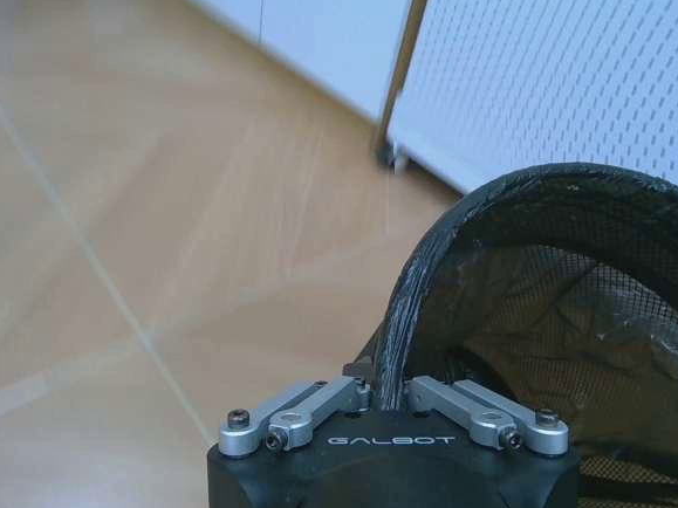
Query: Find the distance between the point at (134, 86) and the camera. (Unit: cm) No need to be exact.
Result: Roughly 92 centimetres.
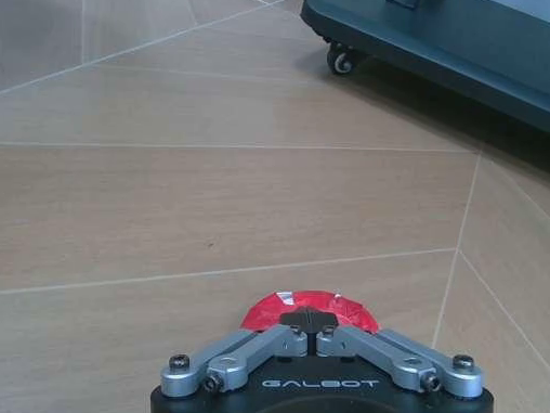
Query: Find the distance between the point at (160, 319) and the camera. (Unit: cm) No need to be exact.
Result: Roughly 24 centimetres.
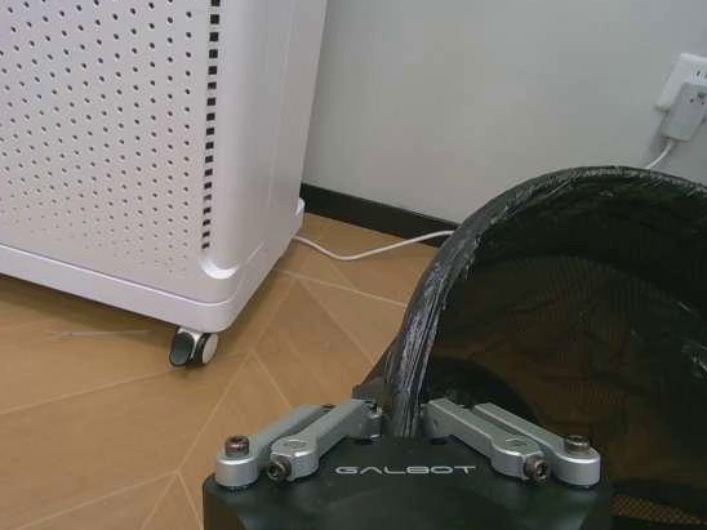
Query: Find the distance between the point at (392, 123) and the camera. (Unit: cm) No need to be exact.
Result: Roughly 93 centimetres.
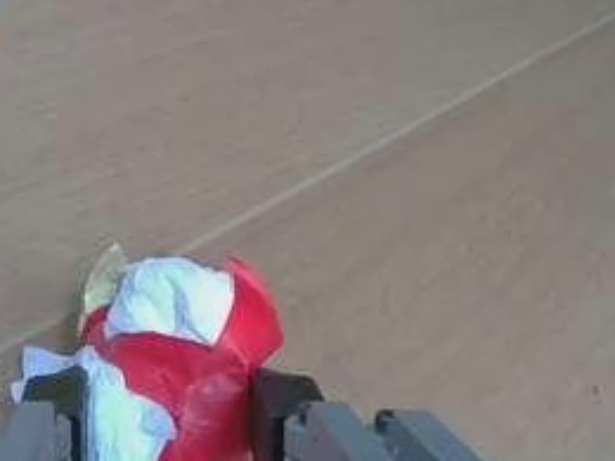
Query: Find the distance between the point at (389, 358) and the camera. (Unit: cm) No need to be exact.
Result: Roughly 32 centimetres.
